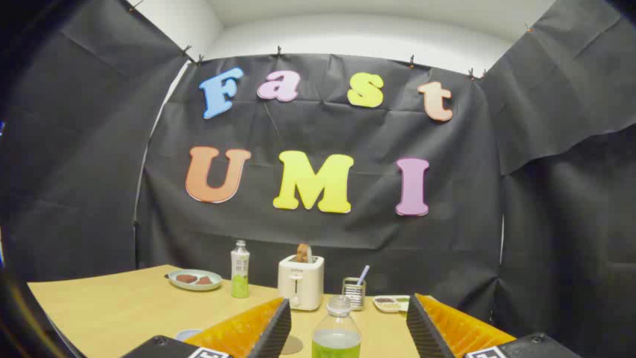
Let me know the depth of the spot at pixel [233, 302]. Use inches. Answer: 22.4
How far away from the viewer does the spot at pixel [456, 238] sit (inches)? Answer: 33.0
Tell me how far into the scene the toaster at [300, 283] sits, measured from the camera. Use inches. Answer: 22.9
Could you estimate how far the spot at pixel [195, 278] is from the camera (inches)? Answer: 27.7
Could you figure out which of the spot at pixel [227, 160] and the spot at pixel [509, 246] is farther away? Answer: spot at pixel [227, 160]
